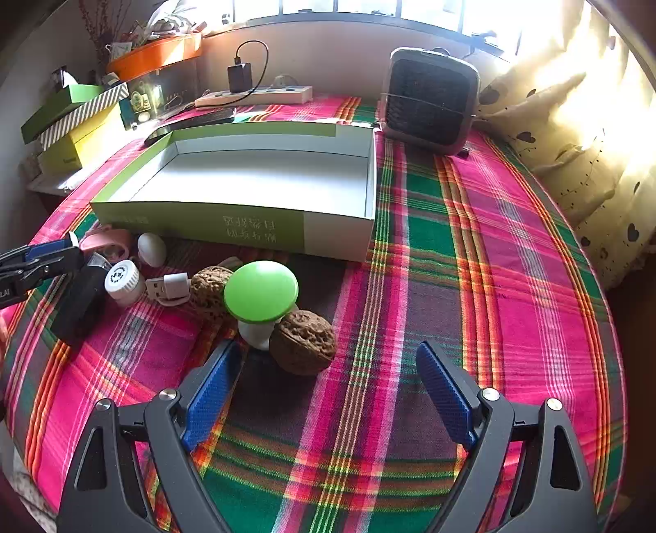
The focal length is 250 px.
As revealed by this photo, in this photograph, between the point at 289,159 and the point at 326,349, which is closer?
the point at 326,349

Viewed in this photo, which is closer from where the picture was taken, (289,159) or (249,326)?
(249,326)

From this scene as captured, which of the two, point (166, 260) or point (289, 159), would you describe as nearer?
point (166, 260)

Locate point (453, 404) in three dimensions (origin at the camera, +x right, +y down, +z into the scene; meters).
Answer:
(0.044, 0.045, 0.071)

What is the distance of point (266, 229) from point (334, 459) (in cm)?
12.6

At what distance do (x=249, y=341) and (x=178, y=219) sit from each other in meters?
0.097

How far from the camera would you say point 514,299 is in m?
0.144

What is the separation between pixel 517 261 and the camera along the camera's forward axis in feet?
0.549

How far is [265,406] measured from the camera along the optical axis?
0.340ft

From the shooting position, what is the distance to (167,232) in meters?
0.160

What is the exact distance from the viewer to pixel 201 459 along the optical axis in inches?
3.28

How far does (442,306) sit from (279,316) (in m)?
0.097

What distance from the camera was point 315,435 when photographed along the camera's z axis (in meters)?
0.097

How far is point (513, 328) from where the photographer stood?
13.0 centimetres

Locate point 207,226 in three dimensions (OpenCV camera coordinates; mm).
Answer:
(-77, -31, 149)

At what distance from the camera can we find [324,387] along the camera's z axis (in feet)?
0.365

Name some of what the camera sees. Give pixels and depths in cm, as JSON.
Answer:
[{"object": "plaid cloth", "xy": [472, 262], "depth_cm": 16.3}, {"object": "green mushroom toy", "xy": [260, 291], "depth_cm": 10.7}, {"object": "small fan", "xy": [429, 102], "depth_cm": 22.6}, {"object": "walnut", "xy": [302, 342], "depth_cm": 10.0}]

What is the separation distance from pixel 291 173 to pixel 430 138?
179 millimetres
